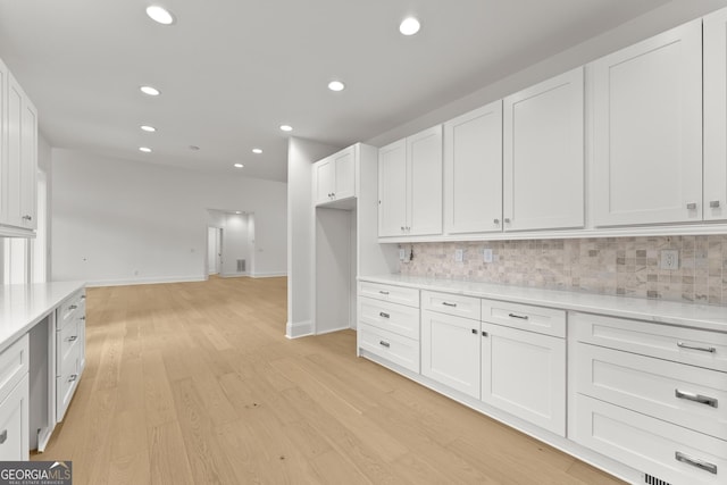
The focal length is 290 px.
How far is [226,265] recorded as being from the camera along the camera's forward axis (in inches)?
433

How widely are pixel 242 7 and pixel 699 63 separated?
2.56 meters

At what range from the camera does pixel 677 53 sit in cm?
153

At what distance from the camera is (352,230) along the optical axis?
4402 millimetres

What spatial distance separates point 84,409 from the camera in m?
2.15

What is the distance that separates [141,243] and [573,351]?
9.94m

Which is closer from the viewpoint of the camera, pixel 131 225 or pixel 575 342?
pixel 575 342

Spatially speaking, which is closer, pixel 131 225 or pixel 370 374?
pixel 370 374

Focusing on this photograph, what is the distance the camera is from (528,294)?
6.51ft

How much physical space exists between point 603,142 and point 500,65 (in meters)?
1.16

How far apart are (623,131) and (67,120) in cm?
591

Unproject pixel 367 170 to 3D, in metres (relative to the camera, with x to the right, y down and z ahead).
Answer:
(0.05, -0.82, 3.39)

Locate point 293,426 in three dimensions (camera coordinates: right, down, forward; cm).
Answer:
(-47, 125, 199)

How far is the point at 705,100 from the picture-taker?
57.1 inches

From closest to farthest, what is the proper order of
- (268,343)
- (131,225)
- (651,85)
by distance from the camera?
1. (651,85)
2. (268,343)
3. (131,225)

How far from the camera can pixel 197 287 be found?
7.90 m

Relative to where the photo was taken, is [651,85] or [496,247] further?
[496,247]

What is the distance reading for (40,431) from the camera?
68.7 inches

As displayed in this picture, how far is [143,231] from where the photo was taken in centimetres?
830

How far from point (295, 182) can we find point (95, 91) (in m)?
2.22

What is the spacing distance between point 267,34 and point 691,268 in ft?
10.2

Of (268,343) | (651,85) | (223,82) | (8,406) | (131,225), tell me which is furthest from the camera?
(131,225)

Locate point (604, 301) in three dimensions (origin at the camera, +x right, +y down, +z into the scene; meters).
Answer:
(1.41, 0.34, 1.72)
